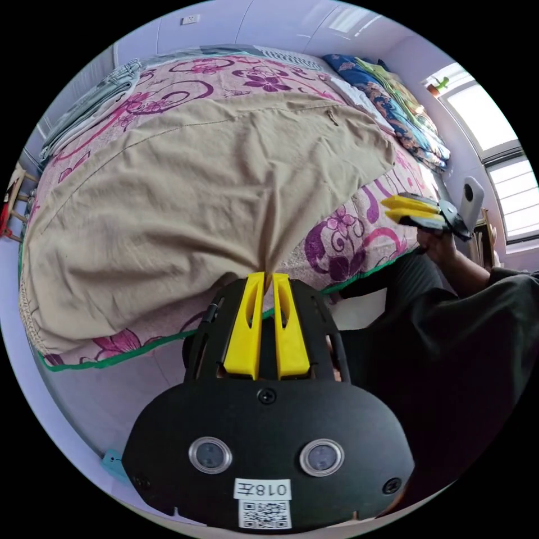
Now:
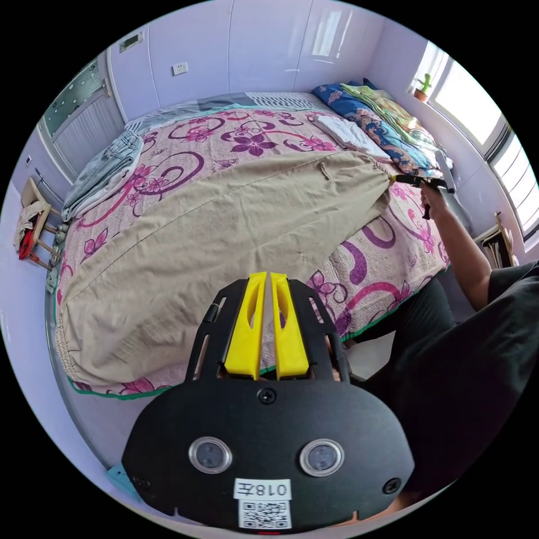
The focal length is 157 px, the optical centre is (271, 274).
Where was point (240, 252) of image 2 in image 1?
[256, 167]
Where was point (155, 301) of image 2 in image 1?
[141, 218]
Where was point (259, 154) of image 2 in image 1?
[273, 92]
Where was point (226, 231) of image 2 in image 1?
[239, 145]
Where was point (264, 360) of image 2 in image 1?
hidden
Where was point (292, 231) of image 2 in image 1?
[310, 160]
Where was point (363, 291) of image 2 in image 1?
[372, 235]
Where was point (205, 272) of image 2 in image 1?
[212, 182]
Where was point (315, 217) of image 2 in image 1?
[331, 154]
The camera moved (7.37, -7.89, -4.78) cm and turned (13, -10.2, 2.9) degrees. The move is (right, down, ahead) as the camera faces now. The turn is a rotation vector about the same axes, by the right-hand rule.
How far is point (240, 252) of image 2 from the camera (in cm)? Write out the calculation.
Same point in image 1: (256, 167)
Lens distortion: too large to triangulate
Estimated depth ≈ 31.3 cm
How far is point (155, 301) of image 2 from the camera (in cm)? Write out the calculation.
Same point in image 1: (141, 218)
Lens distortion: too large to triangulate
Estimated depth ≈ 25.1 cm
